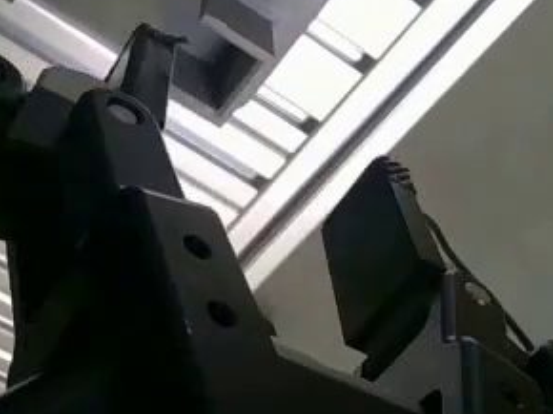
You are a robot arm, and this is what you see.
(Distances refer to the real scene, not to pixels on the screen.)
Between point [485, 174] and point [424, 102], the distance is 107 centimeters.
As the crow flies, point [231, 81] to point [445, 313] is 21 centimeters.
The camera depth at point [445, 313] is 11 centimeters.
